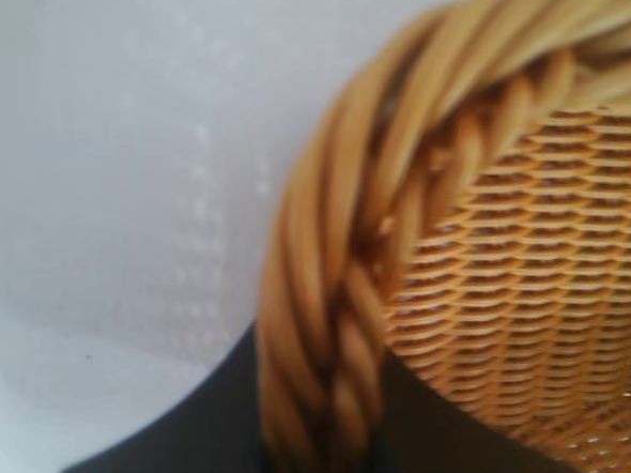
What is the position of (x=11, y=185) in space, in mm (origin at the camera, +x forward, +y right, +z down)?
(139, -76, -13)

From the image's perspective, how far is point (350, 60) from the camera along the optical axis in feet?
0.50

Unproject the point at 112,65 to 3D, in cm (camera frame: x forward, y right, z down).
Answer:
(13.4, -4.9, -4.1)

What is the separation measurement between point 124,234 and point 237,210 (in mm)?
32

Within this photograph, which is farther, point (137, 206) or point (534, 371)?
point (534, 371)

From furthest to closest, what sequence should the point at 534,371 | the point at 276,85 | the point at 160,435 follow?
the point at 534,371
the point at 276,85
the point at 160,435

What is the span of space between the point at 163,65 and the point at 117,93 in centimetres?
1.3

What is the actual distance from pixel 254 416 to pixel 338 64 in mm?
105

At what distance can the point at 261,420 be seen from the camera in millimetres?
75

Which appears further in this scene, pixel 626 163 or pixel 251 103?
pixel 626 163

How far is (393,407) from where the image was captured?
0.254 ft

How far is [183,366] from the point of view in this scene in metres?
0.17

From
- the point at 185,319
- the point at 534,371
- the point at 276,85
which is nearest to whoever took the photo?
the point at 276,85

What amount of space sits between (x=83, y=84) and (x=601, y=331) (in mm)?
180

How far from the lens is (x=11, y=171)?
13.7 centimetres

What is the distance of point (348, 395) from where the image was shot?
0.09 metres

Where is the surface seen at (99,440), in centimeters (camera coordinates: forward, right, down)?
(17.6, -6.8, 6.4)

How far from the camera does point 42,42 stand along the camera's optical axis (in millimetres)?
128

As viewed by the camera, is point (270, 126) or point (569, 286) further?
point (569, 286)

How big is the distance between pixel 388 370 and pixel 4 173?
0.352 feet

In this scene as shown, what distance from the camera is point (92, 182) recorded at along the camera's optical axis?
0.14 meters

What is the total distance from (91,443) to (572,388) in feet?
0.54

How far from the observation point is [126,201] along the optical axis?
0.15m
